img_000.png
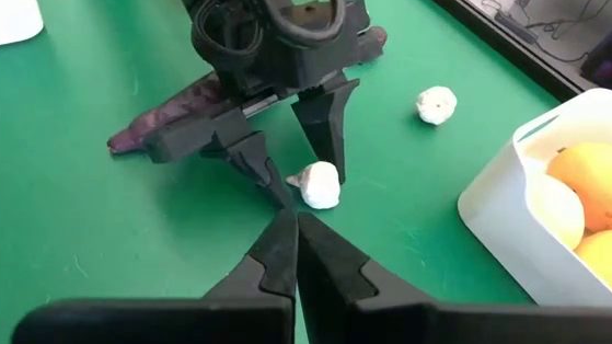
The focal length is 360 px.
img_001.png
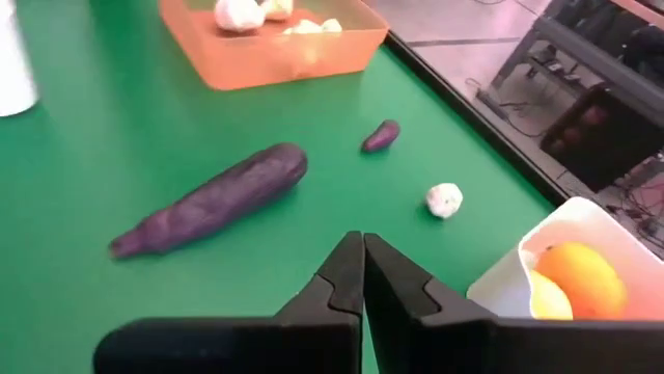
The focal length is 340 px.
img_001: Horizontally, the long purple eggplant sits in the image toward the left.
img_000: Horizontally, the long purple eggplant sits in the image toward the left.
